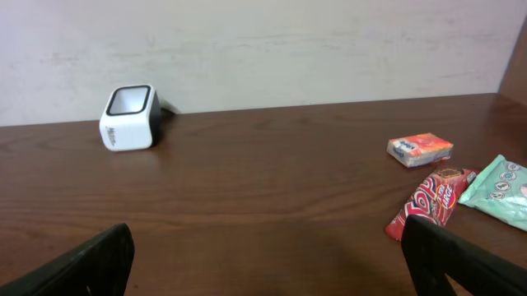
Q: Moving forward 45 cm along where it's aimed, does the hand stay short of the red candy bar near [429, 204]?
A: No
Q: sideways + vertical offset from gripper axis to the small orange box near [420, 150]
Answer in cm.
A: Aligning the claw with the small orange box near [420, 150] in the tool frame takes 22.7 cm to the right and 9.1 cm down.
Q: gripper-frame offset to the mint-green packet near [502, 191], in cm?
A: In the end effector's own frame, reaching the mint-green packet near [502, 191] takes a move of 27.1 cm to the right, 9.8 cm down and 18.1 cm forward.
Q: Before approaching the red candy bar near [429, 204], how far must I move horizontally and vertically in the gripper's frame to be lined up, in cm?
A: Aligning the claw with the red candy bar near [429, 204] in gripper coordinates takes 19.3 cm to the right and 11.6 cm down.
